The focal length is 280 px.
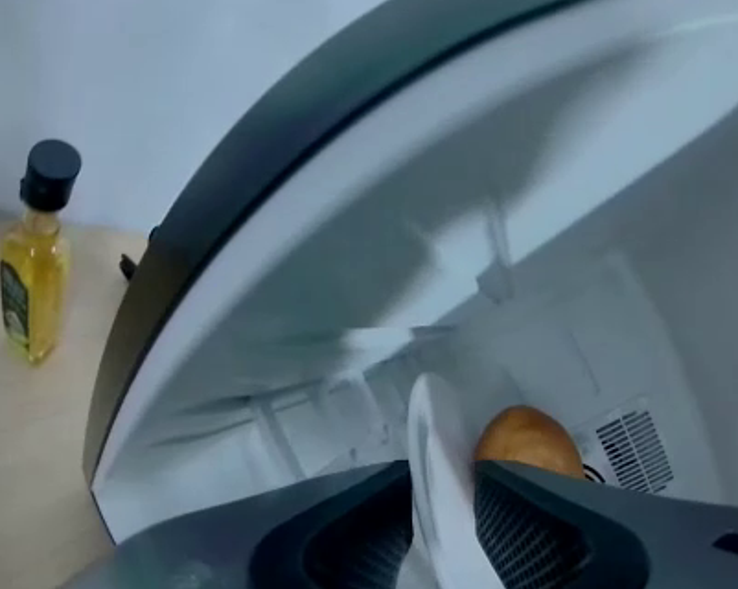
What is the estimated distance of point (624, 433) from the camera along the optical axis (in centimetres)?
13.5

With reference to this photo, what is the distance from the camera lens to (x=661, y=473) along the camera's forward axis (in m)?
0.112

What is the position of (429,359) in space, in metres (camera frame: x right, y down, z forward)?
(0.047, 0.052, 0.213)

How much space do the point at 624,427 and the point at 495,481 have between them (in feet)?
0.553

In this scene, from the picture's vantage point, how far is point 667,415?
4.68 inches

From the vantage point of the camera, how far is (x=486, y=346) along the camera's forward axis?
0.641 feet

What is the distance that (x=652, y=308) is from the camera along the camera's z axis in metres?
0.135

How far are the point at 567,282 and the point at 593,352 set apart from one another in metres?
0.057

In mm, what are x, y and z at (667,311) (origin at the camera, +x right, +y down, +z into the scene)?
(211, 7, 127)

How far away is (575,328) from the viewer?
0.166m

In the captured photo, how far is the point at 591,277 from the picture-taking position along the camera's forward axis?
0.535ft

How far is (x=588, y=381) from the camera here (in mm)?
156

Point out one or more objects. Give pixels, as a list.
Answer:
- small yellow oil bottle (35, 253)
- white plate (448, 521)

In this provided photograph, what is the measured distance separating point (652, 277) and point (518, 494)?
0.195m
